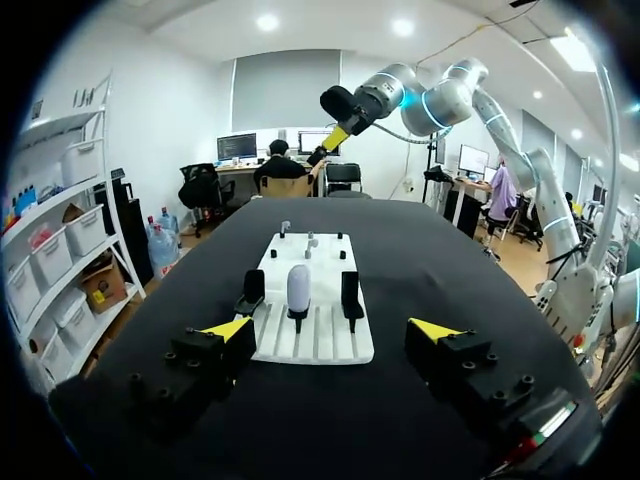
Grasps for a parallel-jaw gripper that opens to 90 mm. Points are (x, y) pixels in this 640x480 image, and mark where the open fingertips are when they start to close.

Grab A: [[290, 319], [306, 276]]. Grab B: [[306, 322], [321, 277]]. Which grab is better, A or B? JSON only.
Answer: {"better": "A", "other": "slips"}

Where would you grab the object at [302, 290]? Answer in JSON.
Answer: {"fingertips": [[279, 298], [319, 299]]}

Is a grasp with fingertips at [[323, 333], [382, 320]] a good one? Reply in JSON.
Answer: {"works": true}

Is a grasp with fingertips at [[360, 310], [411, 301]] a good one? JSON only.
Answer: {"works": false, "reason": "finger_hits_object"}

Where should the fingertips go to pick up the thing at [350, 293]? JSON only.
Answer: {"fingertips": [[330, 305], [370, 307]]}

